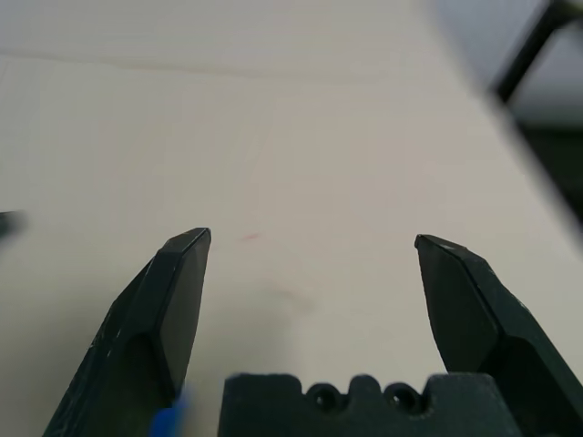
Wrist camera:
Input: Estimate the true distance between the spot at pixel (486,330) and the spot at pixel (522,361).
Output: 0.9 cm
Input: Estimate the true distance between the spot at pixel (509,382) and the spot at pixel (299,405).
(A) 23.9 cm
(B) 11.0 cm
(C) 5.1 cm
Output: C
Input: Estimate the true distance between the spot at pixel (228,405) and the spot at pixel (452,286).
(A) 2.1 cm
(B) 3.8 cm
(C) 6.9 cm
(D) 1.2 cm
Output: C
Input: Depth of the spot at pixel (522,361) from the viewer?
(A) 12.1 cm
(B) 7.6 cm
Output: B
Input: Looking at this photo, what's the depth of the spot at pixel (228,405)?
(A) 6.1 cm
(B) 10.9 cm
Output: A
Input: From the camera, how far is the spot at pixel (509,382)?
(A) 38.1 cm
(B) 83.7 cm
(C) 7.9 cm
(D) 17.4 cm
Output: C
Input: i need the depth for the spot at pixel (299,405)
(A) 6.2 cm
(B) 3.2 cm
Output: A
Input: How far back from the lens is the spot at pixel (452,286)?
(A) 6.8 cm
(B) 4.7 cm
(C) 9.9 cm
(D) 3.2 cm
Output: C
